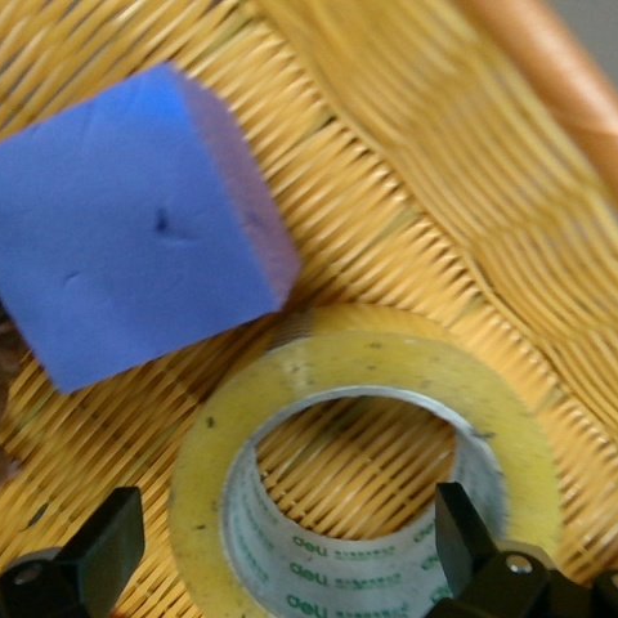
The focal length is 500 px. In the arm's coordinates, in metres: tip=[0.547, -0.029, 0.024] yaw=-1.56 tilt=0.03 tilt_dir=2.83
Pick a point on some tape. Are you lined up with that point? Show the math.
Tape: pixel (250, 563)
Spot straight below the gripper: (294, 465)
Offset right in the picture ~ -0.012 m
Offset up in the picture ~ -0.017 m
Picture right, in the arm's axes = (cos(yaw), sin(yaw)) = (cos(-1.56), sin(-1.56)) = (0.011, -1.000)
Picture up, in the arm's axes = (-sin(yaw), cos(yaw)) = (1.000, 0.011)
Move = offset right * picture right + offset up * picture up = -0.012 * (0.011, -1.000) + (-0.017) * (1.000, 0.011) = (-0.017, 0.012) m
Goal = tip + move = (0.547, -0.029) + (-0.017, 0.012) = (0.530, -0.017) m
Length of the move = sqrt((-0.017)**2 + 0.012**2) = 0.021 m
Lined up (within 0.02 m)? 0.021 >= 0.02, so no
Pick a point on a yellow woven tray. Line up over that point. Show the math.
Yellow woven tray: pixel (444, 193)
Spot straight below the gripper: (294, 465)
Offset right in the picture ~ 0.049 m
Offset up in the picture ~ 0.095 m
Picture right, in the arm's axes = (cos(yaw), sin(yaw)) = (cos(-1.56), sin(-1.56)) = (0.011, -1.000)
Picture up, in the arm's axes = (-sin(yaw), cos(yaw)) = (1.000, 0.011)
Move = offset right * picture right + offset up * picture up = 0.049 * (0.011, -1.000) + 0.095 * (1.000, 0.011) = (0.096, -0.048) m
Goal = tip + move = (0.547, -0.029) + (0.096, -0.048) = (0.643, -0.077) m
Length of the move = sqrt(0.096**2 + (-0.048)**2) = 0.107 m
Already lined up (within 0.02 m)? 0.107 >= 0.02, so no
